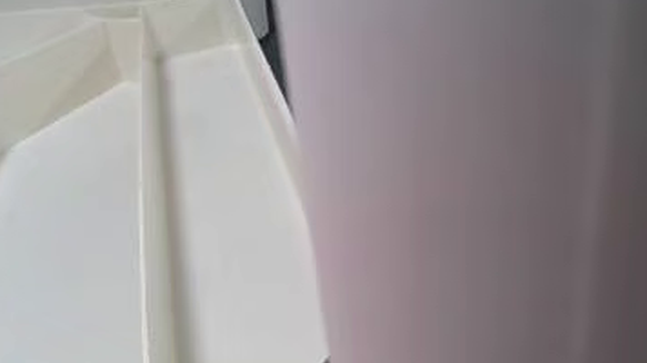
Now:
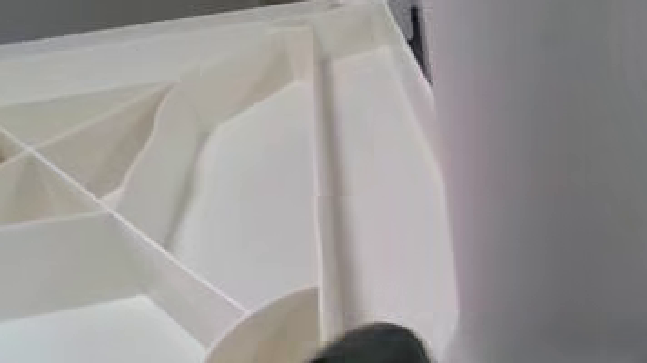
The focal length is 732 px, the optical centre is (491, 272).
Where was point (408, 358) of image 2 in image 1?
on the gripper
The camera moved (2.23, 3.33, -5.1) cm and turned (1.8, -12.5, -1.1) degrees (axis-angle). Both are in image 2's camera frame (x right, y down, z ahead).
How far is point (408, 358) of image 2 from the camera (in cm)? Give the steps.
In image 1: it moves with the camera, so can't triangulate
Depth ≈ 8.7 cm
